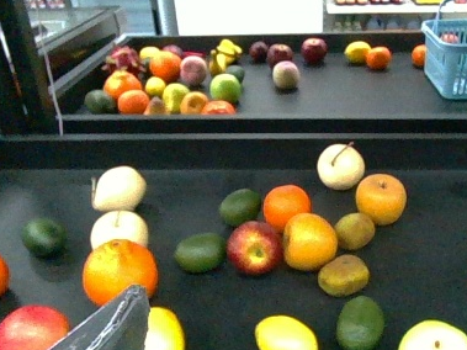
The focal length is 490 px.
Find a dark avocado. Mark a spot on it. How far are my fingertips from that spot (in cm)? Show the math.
Where the fingertips would meet: pixel (342, 304), depth ≈ 10.0 cm
Dark avocado: pixel (361, 323), depth ≈ 58.6 cm
Ahead = object depth − fingertip depth = 58.6 − 10.0 = 48.6 cm
Right of the fingertips ≈ 6.1 cm
Down from the fingertips ≈ 13.2 cm
Total distance = √(ahead² + right² + down²) = √(48.6² + 6.1² + 13.2²) = 50.7 cm
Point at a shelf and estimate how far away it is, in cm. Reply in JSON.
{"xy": [440, 200], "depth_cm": 88.7}
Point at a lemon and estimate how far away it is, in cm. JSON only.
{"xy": [287, 344], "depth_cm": 56.3}
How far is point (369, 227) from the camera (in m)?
0.775
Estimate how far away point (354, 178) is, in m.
0.904
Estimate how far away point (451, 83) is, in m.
1.301
